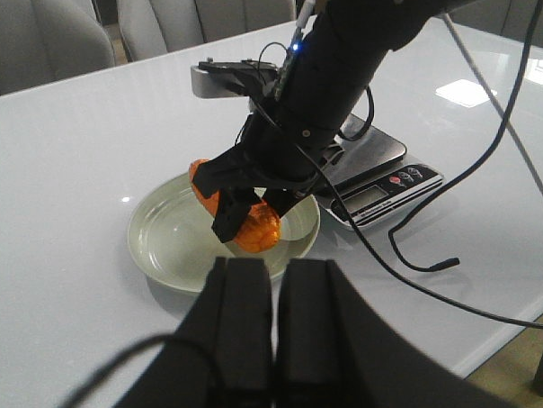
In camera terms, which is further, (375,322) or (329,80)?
(329,80)

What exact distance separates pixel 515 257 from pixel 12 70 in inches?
41.47

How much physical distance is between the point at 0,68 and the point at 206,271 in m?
0.86

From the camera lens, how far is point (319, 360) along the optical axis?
3.21 inches

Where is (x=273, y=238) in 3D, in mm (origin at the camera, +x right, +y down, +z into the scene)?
(2, 31, 405)

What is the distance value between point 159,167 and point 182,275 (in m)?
0.21

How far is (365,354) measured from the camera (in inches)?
2.91

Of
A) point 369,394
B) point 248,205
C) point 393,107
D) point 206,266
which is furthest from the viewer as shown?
point 393,107

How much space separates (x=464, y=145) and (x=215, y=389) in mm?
594

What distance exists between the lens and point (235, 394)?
0.243 feet

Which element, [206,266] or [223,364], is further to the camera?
[206,266]

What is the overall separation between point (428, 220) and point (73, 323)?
1.211 ft

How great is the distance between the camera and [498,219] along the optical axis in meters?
0.48

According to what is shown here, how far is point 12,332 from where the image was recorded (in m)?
0.40

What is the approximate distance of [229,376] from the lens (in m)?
0.08

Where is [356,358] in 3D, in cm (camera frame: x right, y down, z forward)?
(1.4, 2.5, 7.3)

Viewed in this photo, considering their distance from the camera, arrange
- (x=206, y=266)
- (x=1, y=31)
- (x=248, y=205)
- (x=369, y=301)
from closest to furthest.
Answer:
(x=248, y=205) → (x=369, y=301) → (x=206, y=266) → (x=1, y=31)

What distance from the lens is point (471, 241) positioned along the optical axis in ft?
1.50

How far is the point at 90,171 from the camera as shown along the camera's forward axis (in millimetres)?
588

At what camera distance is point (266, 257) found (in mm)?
437

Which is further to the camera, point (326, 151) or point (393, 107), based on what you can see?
point (393, 107)

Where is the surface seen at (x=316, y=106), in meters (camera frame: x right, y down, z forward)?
(0.033, -0.071, 0.320)

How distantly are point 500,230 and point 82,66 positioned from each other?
92.7 centimetres
